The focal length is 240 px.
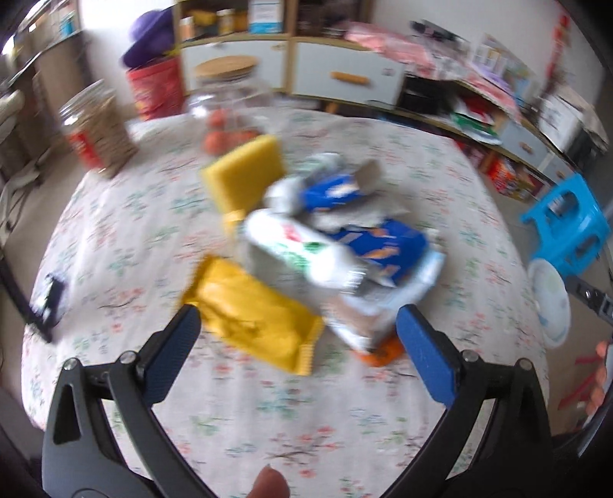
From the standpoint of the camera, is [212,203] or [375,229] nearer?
[375,229]

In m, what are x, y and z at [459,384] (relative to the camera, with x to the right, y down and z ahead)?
(0.053, 0.047, 0.053)

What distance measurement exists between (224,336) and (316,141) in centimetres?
29.5

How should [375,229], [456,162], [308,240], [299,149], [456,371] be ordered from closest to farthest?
[456,371] < [308,240] < [375,229] < [299,149] < [456,162]

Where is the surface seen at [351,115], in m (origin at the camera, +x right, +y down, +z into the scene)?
(0.206, -0.480, 0.788)

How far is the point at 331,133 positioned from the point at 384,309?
0.970ft

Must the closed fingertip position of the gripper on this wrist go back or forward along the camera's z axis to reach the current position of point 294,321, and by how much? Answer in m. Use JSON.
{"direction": "forward", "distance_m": 0.048}

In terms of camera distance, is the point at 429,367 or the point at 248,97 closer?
the point at 429,367

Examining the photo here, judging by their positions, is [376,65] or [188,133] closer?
[188,133]

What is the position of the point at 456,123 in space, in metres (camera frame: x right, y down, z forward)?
(0.647, -0.479, 0.710)

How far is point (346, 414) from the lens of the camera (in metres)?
0.156

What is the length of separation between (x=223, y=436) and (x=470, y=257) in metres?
0.341

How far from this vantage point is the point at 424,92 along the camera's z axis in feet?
2.071

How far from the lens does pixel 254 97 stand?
25.2 centimetres

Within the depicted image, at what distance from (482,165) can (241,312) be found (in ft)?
4.315

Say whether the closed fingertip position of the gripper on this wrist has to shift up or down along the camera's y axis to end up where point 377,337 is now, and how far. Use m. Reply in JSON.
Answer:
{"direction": "down", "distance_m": 0.036}

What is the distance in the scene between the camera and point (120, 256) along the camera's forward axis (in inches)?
8.29

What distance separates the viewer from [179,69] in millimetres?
640

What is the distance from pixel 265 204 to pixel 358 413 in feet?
0.749

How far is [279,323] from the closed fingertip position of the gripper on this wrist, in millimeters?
57

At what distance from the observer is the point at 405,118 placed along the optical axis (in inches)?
29.73

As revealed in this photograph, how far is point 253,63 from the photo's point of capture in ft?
0.729

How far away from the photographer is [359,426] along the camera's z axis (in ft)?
0.489

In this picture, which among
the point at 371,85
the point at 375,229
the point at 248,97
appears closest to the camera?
the point at 375,229

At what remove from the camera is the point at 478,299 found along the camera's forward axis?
219 millimetres

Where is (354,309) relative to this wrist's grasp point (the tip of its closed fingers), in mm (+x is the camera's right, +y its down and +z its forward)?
(43, 17, 40)

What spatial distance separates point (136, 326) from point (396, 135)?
0.482 metres
